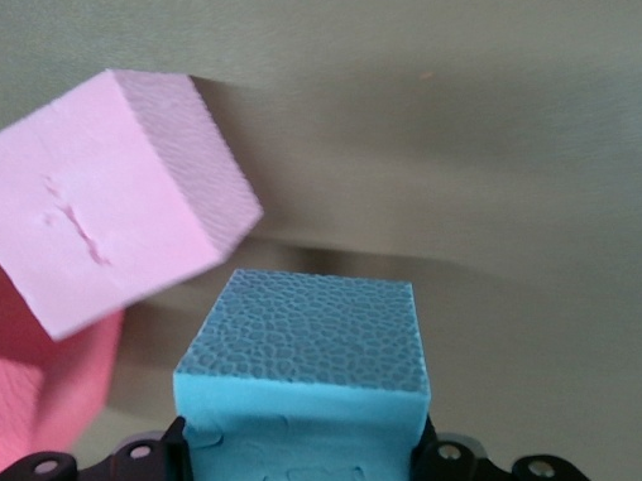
- Checking: how far is pixel [511, 362] from pixel [311, 176] in inches?
= 4.6
- the camera and pixel [97, 356] more than 5 inches apart? Yes or no?
= yes
- Can you tell how far pixel [42, 89] is from the camera in inches?
= 7.5
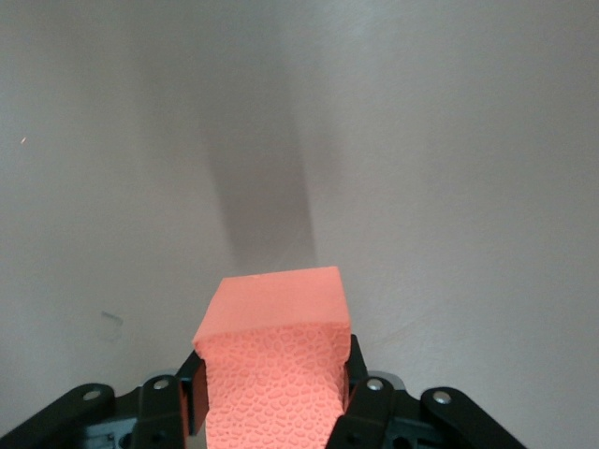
- Checking: how far is pixel [511, 388] from pixel [542, 216] in inches?
= 5.4
- the camera and pixel [511, 388] more than 7 inches apart? Yes or no?
= yes
- Can you tell how far pixel [30, 194] is from the camera in inches?
= 11.8
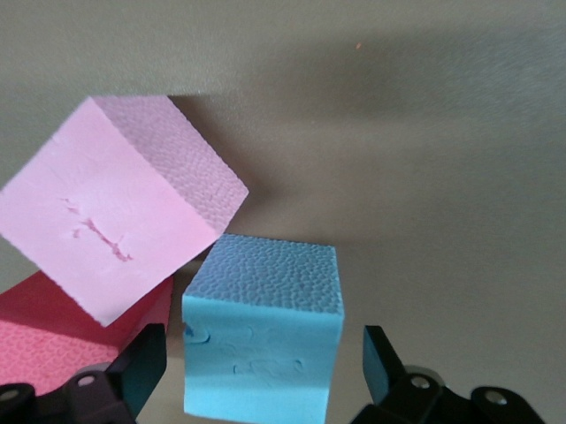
- Checking: how far is pixel [531, 234] from pixel [392, 397] in inches?
= 4.9
- the camera and pixel [402, 282] more than 4 inches apart? Yes or no?
= yes
- Can you tell how far pixel [122, 331] is from the camera in inches?
= 5.4
